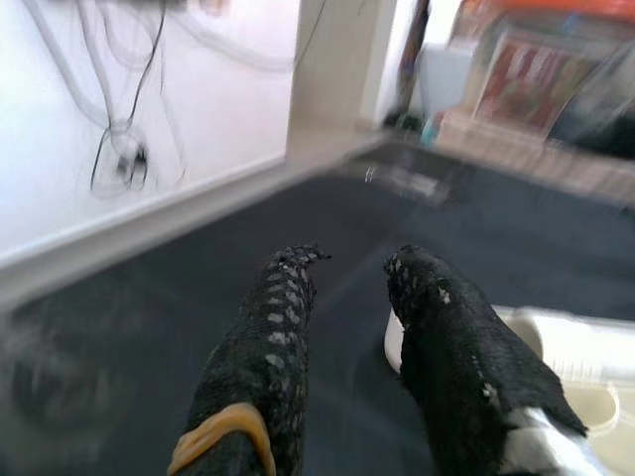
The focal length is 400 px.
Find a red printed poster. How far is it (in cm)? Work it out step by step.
Pixel: (534, 78)
Edges: (490, 71), (569, 99)
Size in the image = √((569 − 490)² + (99 − 71)²) = 84 px
Real size ≈ 16.7 cm
Depth = focal length × real size / size in the image = 400 × 16.7 / 84 = 79.5 cm
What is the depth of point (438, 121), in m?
0.944
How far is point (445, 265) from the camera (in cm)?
8.3
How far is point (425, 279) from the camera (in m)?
0.080
